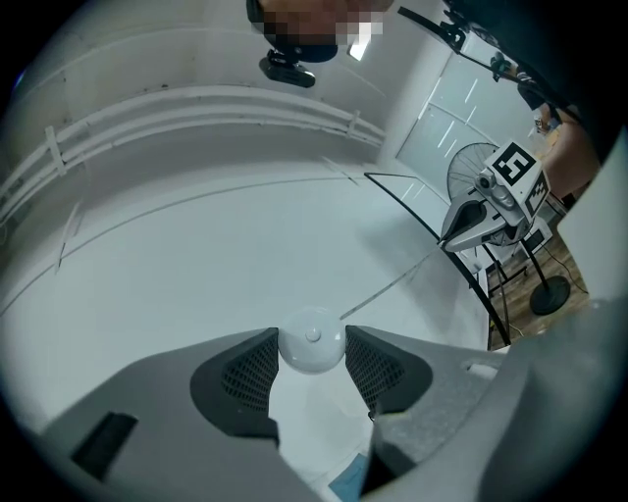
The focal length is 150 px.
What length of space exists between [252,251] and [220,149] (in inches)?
52.41

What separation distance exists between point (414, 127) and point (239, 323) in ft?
10.561

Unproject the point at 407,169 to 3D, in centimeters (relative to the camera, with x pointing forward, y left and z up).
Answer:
(210.3, -159.5, 143.2)

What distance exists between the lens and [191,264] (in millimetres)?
578

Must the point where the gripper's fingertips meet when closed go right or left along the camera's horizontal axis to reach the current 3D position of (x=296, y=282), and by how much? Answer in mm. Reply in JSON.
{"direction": "left", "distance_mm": 88}

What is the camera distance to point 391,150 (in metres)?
2.104

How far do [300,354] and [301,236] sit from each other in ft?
2.627

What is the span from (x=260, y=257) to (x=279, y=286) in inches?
7.23

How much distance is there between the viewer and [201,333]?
0.422 m

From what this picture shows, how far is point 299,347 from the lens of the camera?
0.303ft

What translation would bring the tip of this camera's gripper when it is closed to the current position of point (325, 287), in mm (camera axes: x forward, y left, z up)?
(575, -43, -113)

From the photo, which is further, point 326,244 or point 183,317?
point 326,244

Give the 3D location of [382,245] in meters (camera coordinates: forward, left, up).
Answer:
(1.015, -0.488, 0.050)

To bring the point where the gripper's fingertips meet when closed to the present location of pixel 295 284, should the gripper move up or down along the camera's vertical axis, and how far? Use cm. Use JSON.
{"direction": "down", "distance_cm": 9.3}

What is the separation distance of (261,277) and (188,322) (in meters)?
0.347

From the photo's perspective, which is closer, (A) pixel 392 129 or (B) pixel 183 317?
(B) pixel 183 317

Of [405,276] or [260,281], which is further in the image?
[405,276]

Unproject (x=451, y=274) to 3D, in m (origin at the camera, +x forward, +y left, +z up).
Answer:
(1.064, -1.253, -0.197)

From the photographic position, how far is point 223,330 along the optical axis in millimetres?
453

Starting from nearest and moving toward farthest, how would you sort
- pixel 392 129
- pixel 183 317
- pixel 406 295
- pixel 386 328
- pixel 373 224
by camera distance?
pixel 183 317 < pixel 386 328 < pixel 406 295 < pixel 373 224 < pixel 392 129

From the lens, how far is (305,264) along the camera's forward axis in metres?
0.748

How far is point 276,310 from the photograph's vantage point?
1.840 feet

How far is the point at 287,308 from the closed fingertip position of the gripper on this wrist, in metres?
0.512

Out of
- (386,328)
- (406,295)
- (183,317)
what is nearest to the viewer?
(183,317)

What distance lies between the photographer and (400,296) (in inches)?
29.98

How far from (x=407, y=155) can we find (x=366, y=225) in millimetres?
2047

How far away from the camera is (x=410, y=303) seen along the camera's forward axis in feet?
2.443
